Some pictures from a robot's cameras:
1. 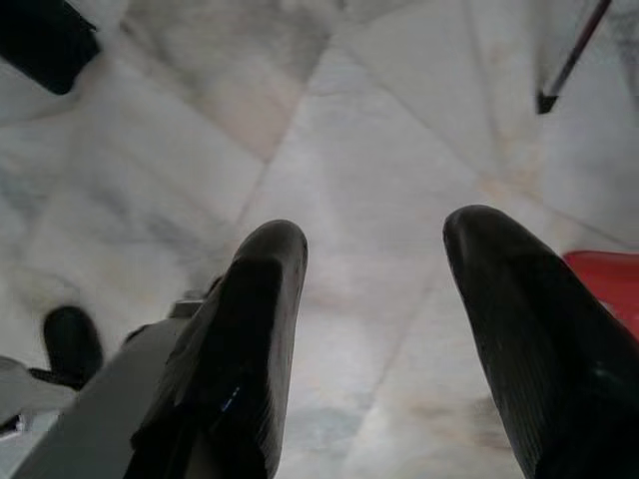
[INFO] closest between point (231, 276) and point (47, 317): Point (231, 276)
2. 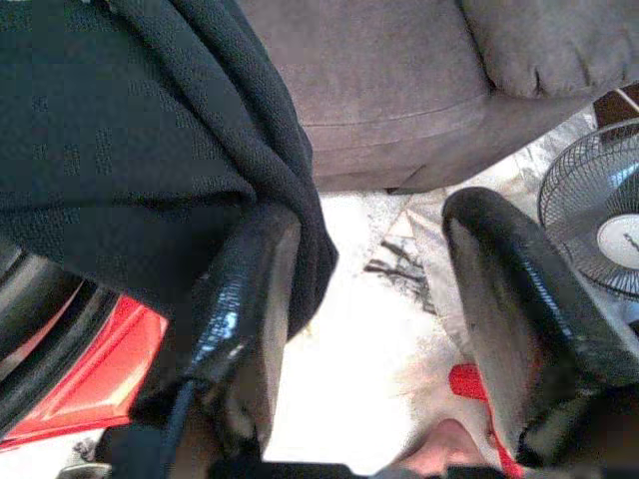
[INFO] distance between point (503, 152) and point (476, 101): 6 inches
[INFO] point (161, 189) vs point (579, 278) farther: Point (161, 189)
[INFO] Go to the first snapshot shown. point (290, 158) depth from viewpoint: 24 inches
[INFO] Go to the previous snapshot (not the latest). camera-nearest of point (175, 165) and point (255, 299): Point (255, 299)
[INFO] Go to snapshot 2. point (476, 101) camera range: 23 inches
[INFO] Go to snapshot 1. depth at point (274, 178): 24 inches
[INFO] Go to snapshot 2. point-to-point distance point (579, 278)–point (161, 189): 3 inches
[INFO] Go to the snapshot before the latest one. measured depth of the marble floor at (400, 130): 25 inches
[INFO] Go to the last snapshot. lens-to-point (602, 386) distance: 2 inches
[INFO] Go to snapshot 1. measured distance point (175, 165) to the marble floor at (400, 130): 14 inches
